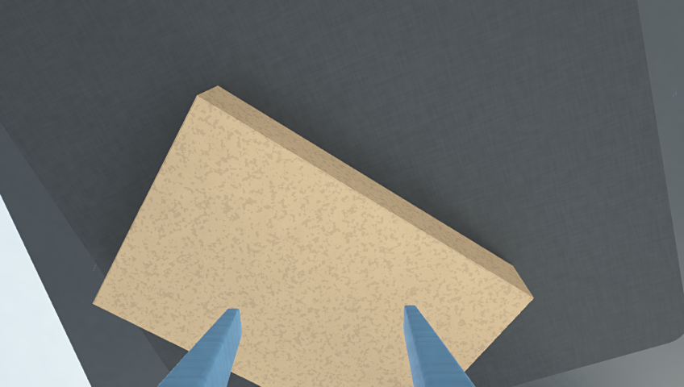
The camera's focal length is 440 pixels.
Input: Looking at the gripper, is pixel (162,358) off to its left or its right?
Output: Left
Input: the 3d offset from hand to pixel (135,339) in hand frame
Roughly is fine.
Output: 0.13 meters to the left; 0.09 meters down; 0.10 meters forward
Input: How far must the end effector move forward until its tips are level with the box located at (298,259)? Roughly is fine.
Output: 0.06 meters
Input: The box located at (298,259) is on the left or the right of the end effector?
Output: Left
